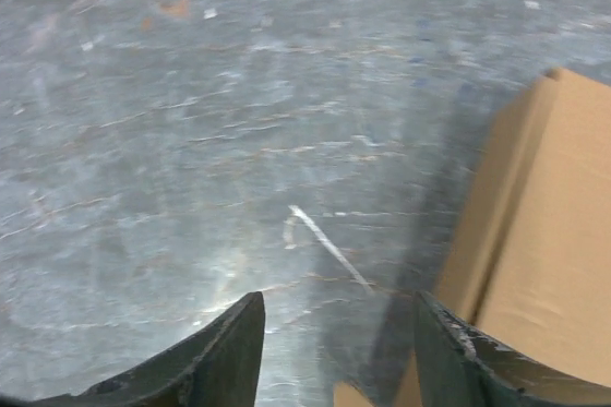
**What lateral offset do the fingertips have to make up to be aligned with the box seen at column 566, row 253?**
10.2 cm right to line up with the box.

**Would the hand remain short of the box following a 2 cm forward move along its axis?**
yes

